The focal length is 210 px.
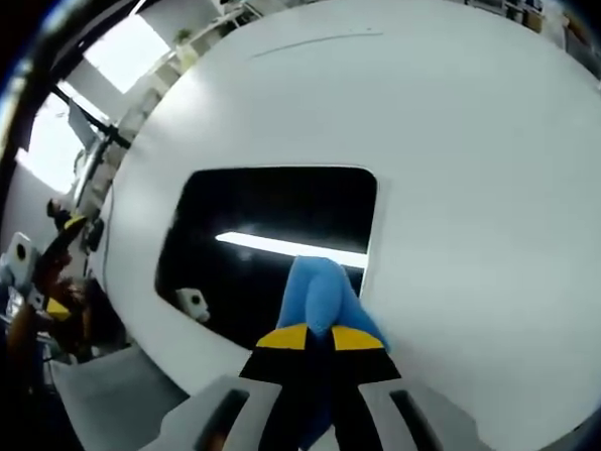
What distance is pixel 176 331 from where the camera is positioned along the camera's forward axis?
180mm

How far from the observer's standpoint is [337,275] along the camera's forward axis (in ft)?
0.393

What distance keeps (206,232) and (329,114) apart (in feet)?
0.572

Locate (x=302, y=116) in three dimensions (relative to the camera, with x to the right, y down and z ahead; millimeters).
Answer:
(1, -120, 213)

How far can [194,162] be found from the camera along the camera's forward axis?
0.864ft

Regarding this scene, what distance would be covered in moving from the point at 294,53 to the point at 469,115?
310 millimetres

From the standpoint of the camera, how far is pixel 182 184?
257mm

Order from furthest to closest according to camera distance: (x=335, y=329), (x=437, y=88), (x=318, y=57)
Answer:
(x=318, y=57) → (x=437, y=88) → (x=335, y=329)

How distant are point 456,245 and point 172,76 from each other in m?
5.220

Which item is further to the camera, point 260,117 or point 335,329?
point 260,117

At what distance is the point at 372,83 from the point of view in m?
0.198

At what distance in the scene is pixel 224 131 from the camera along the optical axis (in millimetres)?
262

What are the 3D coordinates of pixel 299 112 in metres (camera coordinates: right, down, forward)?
(-0.002, -0.128, 0.217)

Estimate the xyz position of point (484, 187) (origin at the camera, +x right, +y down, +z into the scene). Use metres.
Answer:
(0.145, -0.032, 0.120)

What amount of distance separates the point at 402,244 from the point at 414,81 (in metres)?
0.197

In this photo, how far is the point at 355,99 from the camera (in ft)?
0.644

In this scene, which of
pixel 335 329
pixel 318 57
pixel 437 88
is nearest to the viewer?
pixel 335 329

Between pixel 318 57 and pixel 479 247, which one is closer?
pixel 479 247

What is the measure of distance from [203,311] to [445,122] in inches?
11.27

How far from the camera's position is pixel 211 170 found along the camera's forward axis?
232 mm

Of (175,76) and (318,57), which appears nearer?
(318,57)

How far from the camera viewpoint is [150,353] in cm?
18.7

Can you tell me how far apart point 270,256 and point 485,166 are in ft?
0.642
